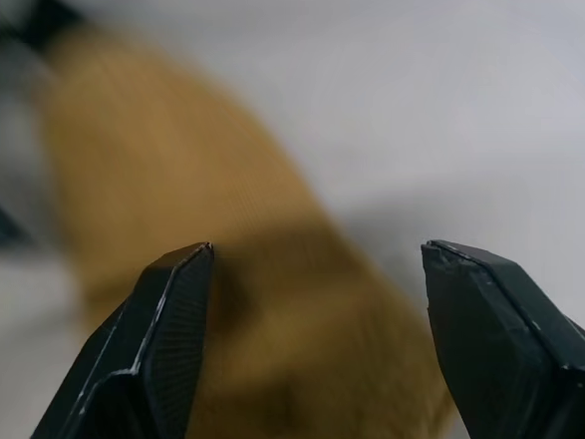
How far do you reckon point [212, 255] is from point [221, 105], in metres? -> 0.051 metres
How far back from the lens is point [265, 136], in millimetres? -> 133 millimetres
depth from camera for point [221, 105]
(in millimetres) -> 126 millimetres
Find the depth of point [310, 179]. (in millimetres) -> 132 millimetres
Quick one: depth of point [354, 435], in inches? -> 3.4 inches
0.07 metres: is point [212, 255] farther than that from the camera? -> Yes
